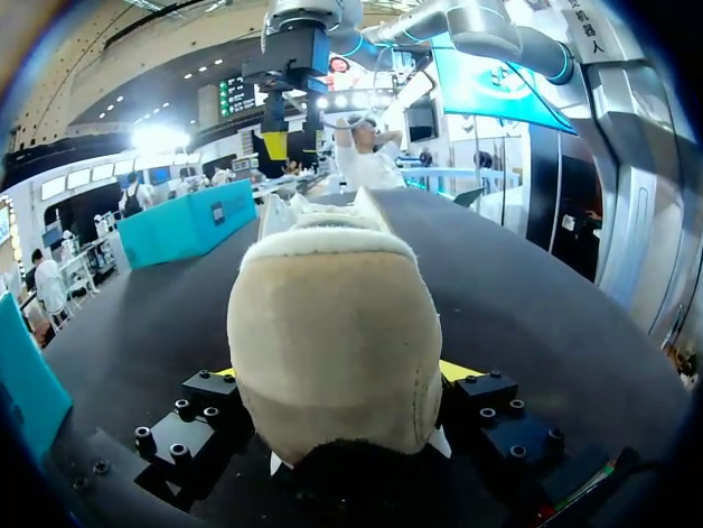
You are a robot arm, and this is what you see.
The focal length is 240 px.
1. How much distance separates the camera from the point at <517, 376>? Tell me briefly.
About 0.12 m from the camera.
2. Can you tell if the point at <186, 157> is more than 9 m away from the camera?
no
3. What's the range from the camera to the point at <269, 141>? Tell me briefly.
Roughly 0.23 m.
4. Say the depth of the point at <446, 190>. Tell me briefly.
About 4.26 m.
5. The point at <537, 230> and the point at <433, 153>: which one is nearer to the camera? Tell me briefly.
Looks like the point at <537, 230>.
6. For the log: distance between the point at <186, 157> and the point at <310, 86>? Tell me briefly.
6.50 m
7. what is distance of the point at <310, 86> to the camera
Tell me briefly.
The camera is 0.23 m from the point at <310, 86>.
